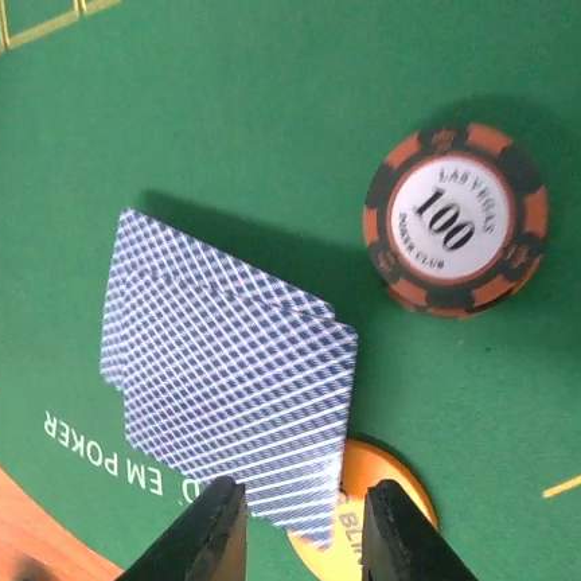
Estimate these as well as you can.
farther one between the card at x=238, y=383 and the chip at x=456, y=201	card
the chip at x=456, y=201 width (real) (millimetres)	39
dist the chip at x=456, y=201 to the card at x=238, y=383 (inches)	3.0
